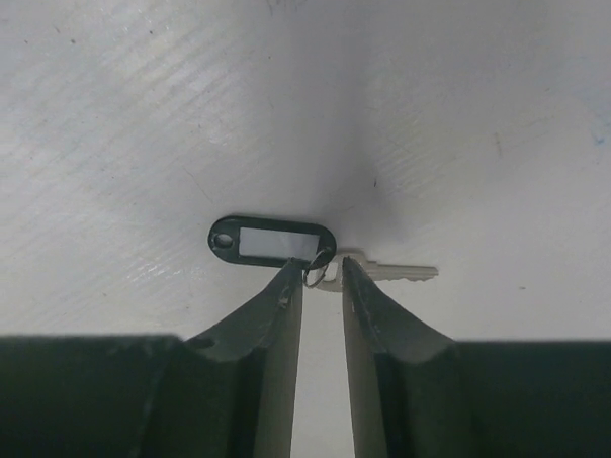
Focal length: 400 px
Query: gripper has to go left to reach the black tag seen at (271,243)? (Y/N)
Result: Y
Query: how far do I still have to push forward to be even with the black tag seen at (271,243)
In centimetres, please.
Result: Roughly 1.1 cm.
